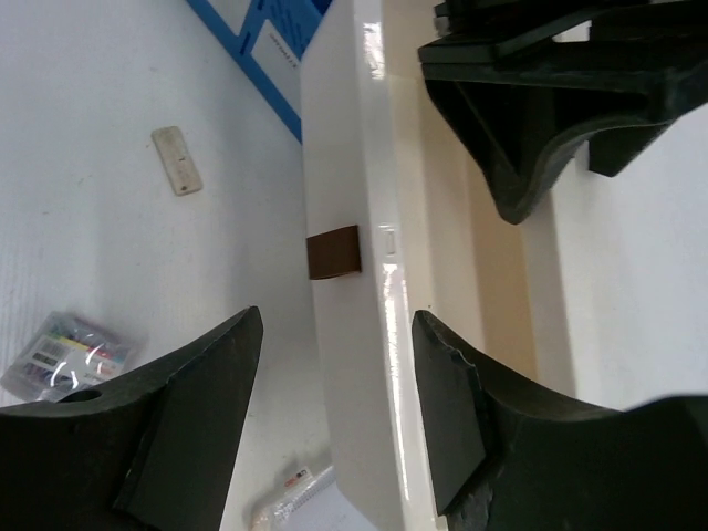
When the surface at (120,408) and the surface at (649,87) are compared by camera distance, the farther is the surface at (649,87).
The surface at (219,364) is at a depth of 0.107 m.
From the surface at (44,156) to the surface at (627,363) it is 0.399 m.
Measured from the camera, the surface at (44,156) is 0.317 m away.
